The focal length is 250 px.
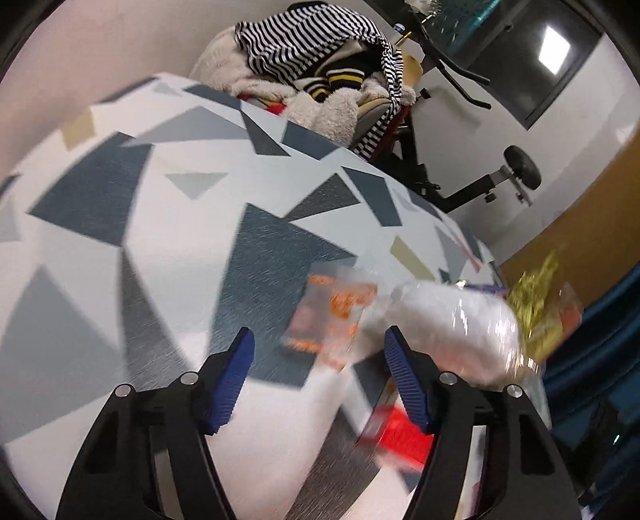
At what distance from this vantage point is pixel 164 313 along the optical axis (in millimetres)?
126

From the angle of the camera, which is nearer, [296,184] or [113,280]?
[113,280]

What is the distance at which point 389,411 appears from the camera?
0.141 meters

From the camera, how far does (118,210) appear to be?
139mm

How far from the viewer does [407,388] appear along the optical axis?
0.082 m

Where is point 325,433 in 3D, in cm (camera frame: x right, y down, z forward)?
(0.5, 10.8, 13.2)

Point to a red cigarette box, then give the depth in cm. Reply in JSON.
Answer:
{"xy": [400, 436], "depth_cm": 12.8}

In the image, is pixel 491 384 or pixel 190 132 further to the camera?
pixel 190 132

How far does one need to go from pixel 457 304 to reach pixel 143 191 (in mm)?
246

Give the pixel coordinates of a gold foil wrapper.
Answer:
[536,296]

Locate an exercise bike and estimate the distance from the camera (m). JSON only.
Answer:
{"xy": [500, 175], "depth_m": 0.735}

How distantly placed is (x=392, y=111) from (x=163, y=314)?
69.7 centimetres

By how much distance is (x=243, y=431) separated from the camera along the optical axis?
11.1cm

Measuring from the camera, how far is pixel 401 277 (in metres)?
0.270

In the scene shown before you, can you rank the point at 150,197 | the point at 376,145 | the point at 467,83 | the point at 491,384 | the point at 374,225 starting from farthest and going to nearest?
the point at 467,83 → the point at 376,145 → the point at 374,225 → the point at 150,197 → the point at 491,384

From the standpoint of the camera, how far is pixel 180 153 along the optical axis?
0.204 metres

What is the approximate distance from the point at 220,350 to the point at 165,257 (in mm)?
73

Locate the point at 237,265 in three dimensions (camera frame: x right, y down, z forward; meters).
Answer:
(-0.059, 0.000, 0.173)

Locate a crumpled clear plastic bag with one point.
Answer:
[452,324]

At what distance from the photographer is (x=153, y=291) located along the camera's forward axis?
0.129 meters

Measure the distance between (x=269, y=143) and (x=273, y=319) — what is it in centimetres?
24.3
